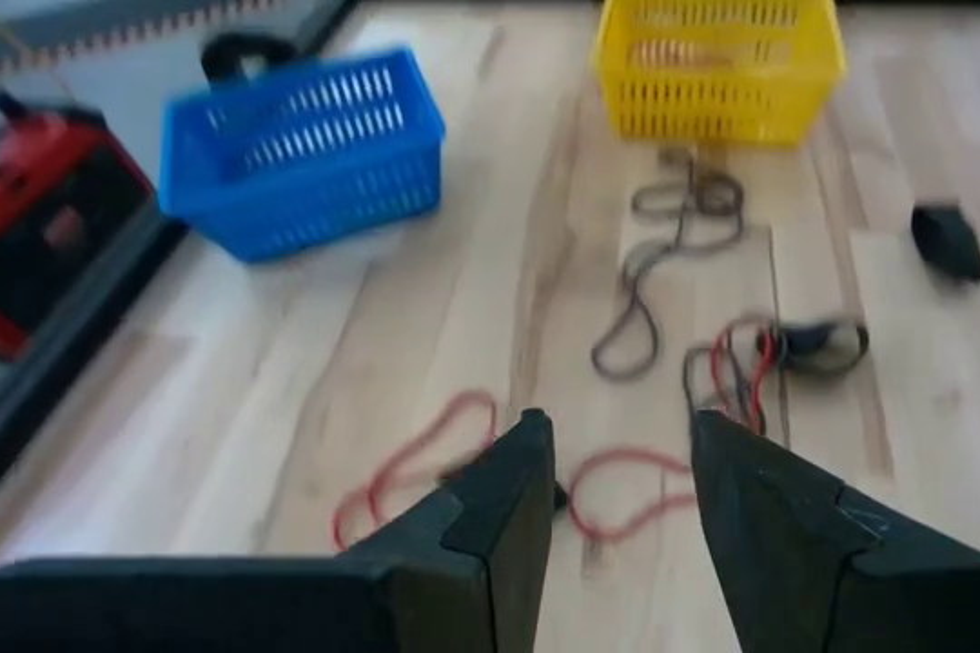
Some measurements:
lateral/vertical alignment correction for the yellow basket at [697, 98]
A: left by 6.8 centimetres / up by 6.8 centimetres
B: right by 6.8 centimetres / down by 6.8 centimetres
C: right by 6.8 centimetres / up by 6.8 centimetres
D: left by 6.8 centimetres / down by 6.8 centimetres

C

lateral/vertical alignment correction for the blue basket at [302, 147]
A: right by 19.6 centimetres / up by 3.7 centimetres
B: left by 19.6 centimetres / up by 3.7 centimetres
C: right by 19.6 centimetres / down by 3.7 centimetres
D: left by 19.6 centimetres / down by 3.7 centimetres

B

What forward distance along the tool axis separates the fingertips from the yellow basket at [697, 98]?
A: 18.8 centimetres
B: 11.8 centimetres
C: 30.1 centimetres

C

gripper pushed 42 centimetres where it points... still short of the blue basket at [302, 147]?
A: No
B: Yes

A

